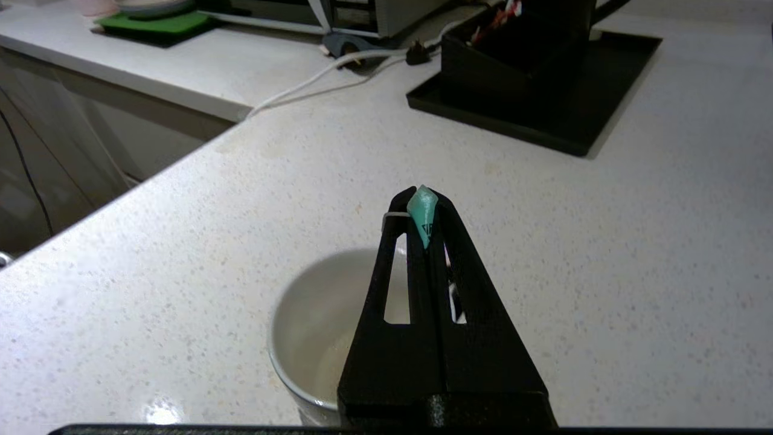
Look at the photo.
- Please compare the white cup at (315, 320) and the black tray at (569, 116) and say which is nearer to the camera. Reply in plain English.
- Going with the white cup.
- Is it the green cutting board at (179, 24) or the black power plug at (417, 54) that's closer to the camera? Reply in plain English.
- Should be the black power plug.
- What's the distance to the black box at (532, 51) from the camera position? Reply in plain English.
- Maybe 54.0 cm.
